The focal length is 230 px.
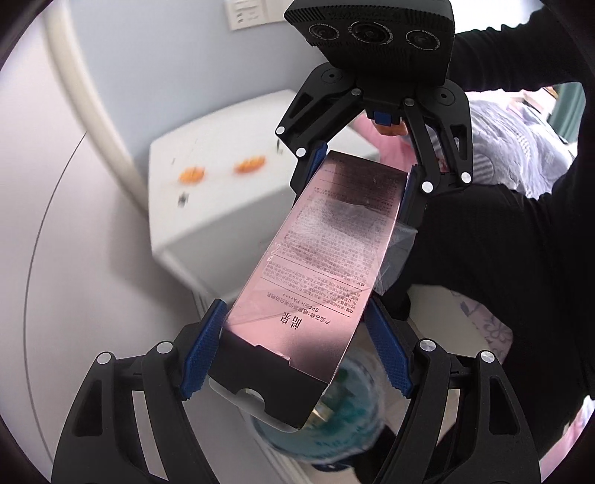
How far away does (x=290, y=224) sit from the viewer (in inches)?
4.56

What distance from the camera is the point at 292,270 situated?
0.105m

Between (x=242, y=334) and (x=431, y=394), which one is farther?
(x=242, y=334)

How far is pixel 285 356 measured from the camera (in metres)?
0.088

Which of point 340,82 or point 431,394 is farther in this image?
point 340,82

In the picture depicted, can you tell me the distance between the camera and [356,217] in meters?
0.112

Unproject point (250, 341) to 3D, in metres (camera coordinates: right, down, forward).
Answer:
(-0.020, 0.043, 0.093)

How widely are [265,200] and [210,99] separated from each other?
329mm

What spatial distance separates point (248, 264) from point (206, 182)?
180 millimetres

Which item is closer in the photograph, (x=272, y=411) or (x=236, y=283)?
(x=272, y=411)

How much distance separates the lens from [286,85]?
19.25 inches

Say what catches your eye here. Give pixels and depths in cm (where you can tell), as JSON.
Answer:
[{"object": "white cabinet", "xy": [223, 209], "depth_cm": 31.7}, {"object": "long shiny pink carton", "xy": [315, 261], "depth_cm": 10.5}, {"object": "teal-patterned round container", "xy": [334, 416]}]

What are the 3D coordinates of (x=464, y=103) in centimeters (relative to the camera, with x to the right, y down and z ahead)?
(9.5, -7.9, 8.5)

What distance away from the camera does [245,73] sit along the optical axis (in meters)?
0.415

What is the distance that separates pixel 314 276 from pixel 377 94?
0.361ft

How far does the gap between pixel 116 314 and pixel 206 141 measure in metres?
0.377

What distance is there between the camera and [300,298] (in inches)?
3.87

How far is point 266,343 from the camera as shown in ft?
0.299
